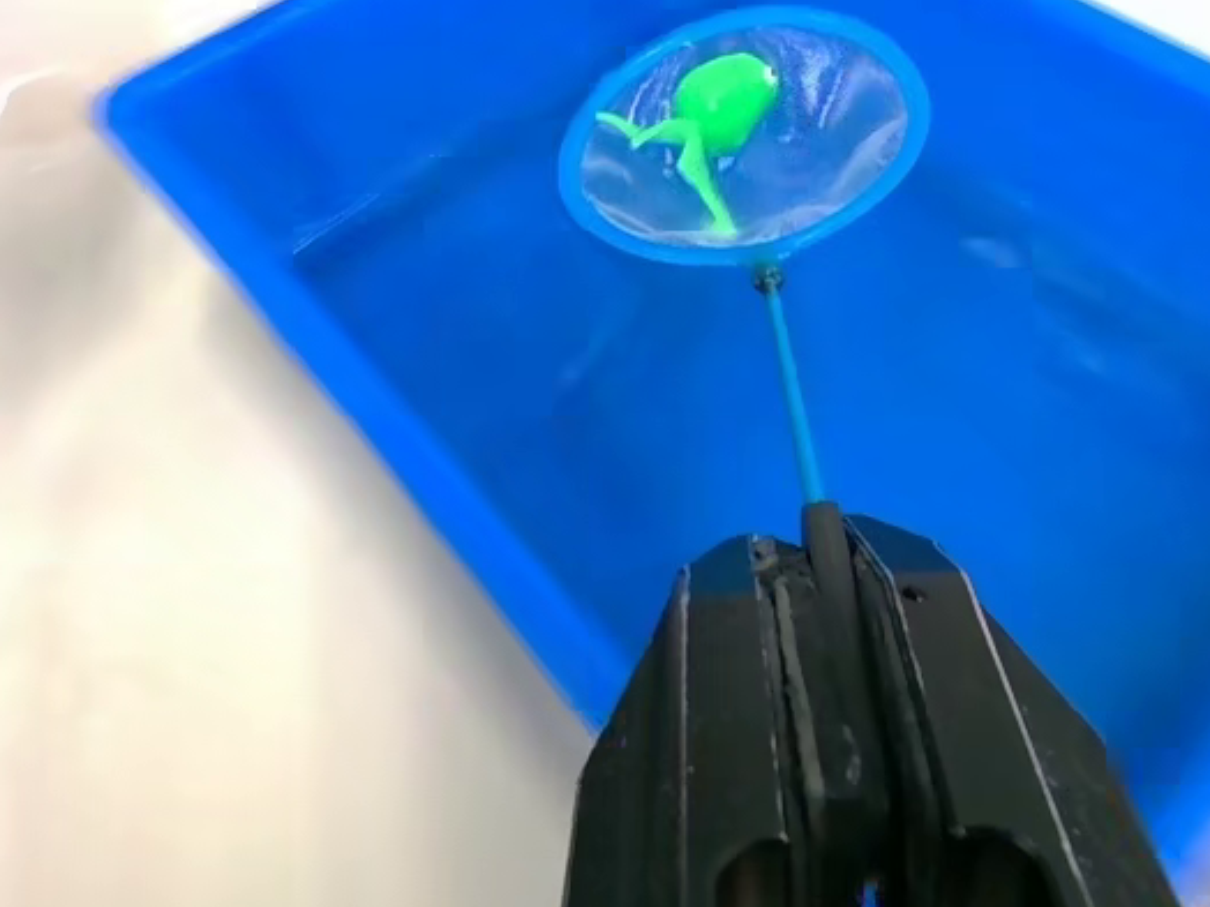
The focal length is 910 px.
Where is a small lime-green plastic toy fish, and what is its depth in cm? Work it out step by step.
Location: (728, 93)
Opposite edges: (676, 164), (772, 67)
Apparent size = √((772 − 676)² + (164 − 67)²) = 136 px
Real size ≈ 2.8 cm
Distance from the camera = focal length × real size ÷ apparent size = 910 × 2.8 ÷ 136 = 18.7 cm
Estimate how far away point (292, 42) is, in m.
0.232
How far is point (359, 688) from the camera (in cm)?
21.4
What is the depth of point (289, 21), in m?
0.230
